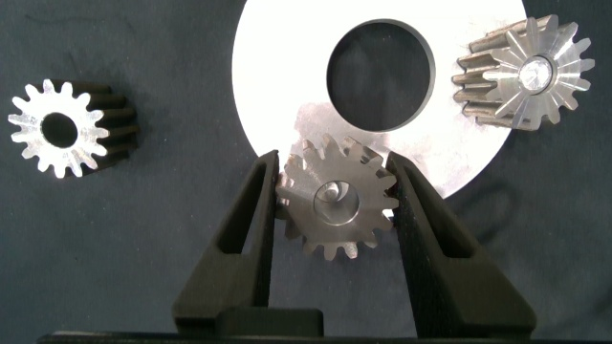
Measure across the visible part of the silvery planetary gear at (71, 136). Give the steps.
True size ≈ 3.7 cm
Opposite edges: (69, 167), (77, 82)
Apparent size = sqrt((77 - 69)^2 + (167 - 82)^2) = 85 px
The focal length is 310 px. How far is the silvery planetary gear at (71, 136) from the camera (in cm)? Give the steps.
Depth = focal length * true size / apparent size = 310 * 3.7 / 85 = 13.5 cm
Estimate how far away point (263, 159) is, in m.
0.116
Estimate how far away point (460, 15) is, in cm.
13.6
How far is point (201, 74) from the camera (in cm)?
14.8
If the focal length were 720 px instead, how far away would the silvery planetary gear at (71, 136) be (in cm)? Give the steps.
Depth = focal length * true size / apparent size = 720 * 3.7 / 85 = 31.3 cm
